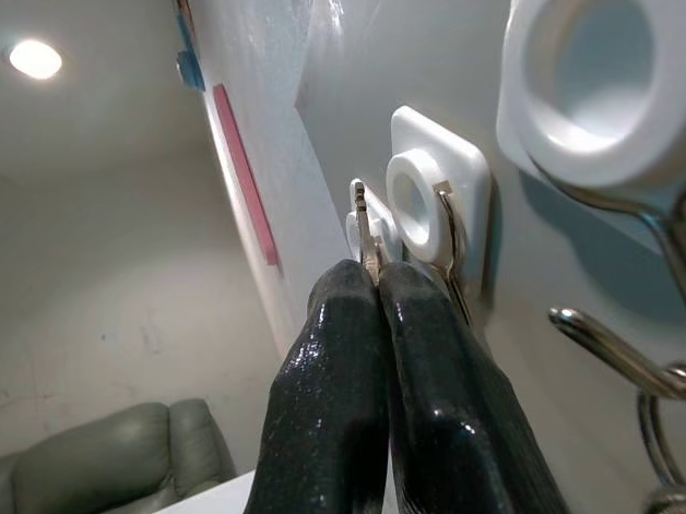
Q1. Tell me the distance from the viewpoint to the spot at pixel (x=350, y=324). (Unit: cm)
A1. 6.8 centimeters

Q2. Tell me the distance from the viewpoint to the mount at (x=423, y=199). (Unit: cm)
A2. 11.5 centimeters

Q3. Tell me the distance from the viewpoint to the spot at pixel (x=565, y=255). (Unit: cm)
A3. 7.8 centimeters

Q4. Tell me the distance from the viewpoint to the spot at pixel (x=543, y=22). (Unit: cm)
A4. 6.0 centimeters

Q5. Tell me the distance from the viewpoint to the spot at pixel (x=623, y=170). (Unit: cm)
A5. 5.5 centimeters

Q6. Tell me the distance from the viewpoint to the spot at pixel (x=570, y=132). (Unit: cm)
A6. 6.2 centimeters

